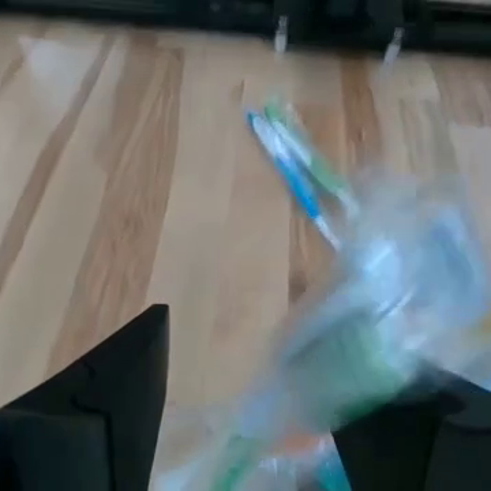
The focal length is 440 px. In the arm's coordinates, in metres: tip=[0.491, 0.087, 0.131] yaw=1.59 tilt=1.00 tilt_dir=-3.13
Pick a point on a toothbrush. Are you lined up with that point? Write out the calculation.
Toothbrush: pixel (302, 190)
Spot straight below the gripper: (215, 452)
Offset right in the image: about 0.067 m
Offset up in the image: about 0.179 m
Image right, in the arm's axes = (cos(yaw), sin(yaw)) = (cos(1.59), sin(1.59)) = (-0.019, 1.000)
Image up, in the arm's axes = (-sin(yaw), cos(yaw)) = (-1.000, -0.019)
Move = offset right * image right + offset up * image up = 0.067 * (-0.019, 1.000) + 0.179 * (-1.000, -0.019) = (-0.180, 0.064) m
New position = tip + move = (0.491, 0.087) + (-0.180, 0.064) = (0.311, 0.151) m
Length of the move = sqrt((-0.180)^2 + 0.064^2) = 0.191 m
Lined up (within 0.02 m)? 0.191 >= 0.02, so no
